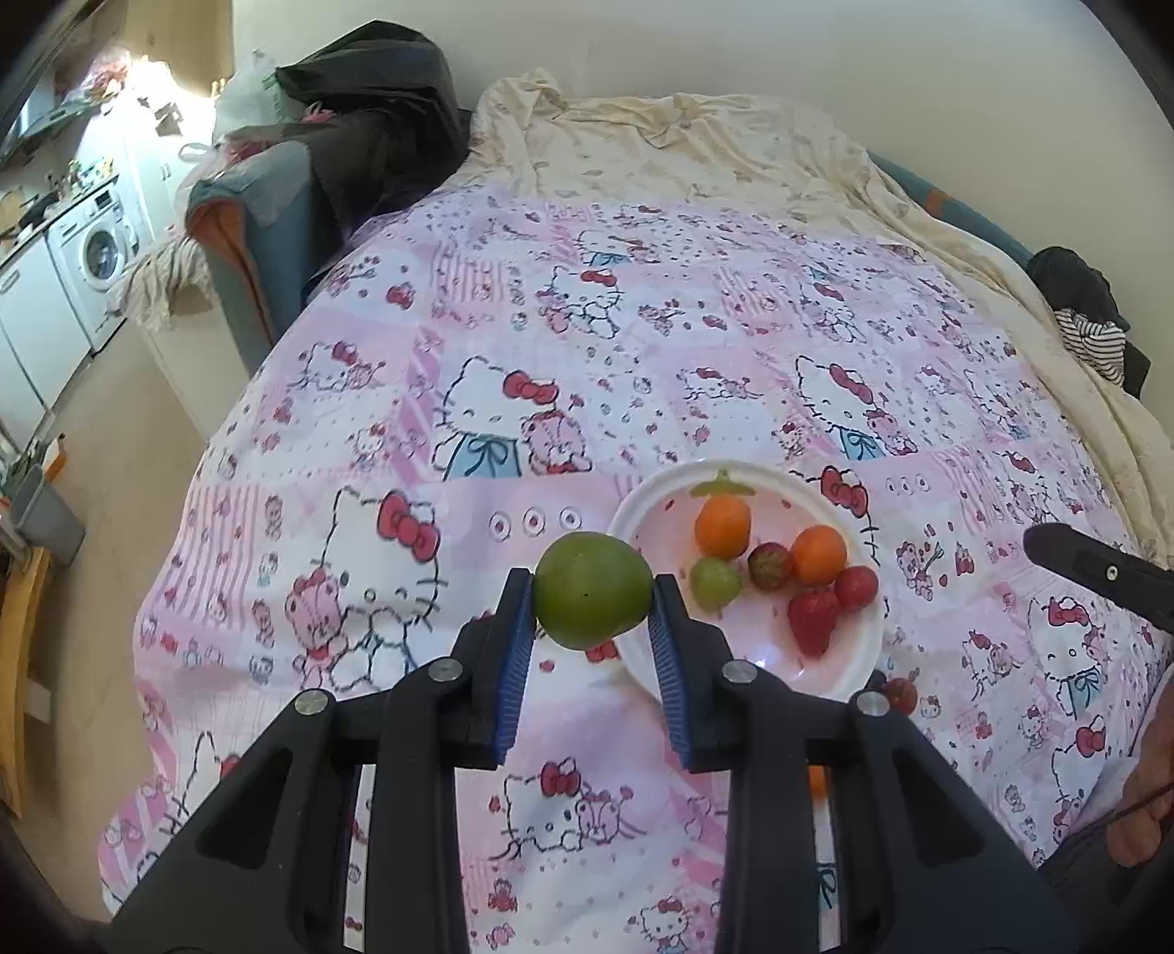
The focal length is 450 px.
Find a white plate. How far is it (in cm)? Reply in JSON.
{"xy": [654, 518], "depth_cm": 29.7}
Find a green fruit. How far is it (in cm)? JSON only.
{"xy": [593, 584], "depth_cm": 10.4}
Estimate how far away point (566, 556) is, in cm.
11.0
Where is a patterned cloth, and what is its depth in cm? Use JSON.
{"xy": [475, 346], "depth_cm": 37.9}
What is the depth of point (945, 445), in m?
0.362
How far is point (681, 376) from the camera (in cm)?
39.6
